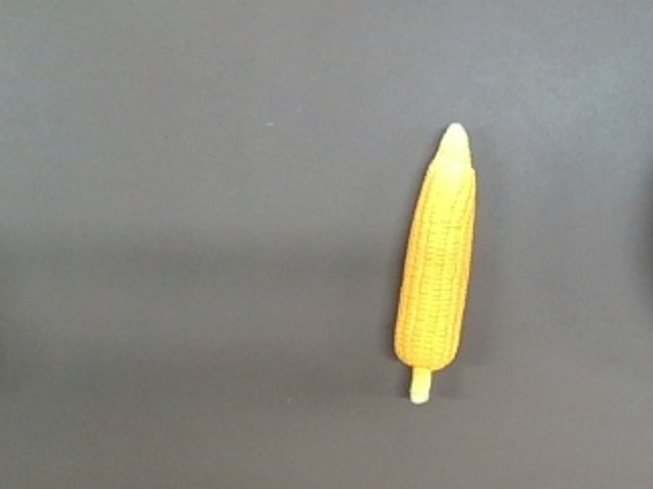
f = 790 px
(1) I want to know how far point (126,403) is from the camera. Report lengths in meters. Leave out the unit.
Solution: 0.647
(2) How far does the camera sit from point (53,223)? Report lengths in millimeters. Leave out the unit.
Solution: 638
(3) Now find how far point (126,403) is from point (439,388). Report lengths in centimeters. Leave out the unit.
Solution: 25.2
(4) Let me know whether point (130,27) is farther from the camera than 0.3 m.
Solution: yes
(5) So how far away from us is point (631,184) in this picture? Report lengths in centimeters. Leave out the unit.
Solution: 57.1
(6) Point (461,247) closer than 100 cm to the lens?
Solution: yes
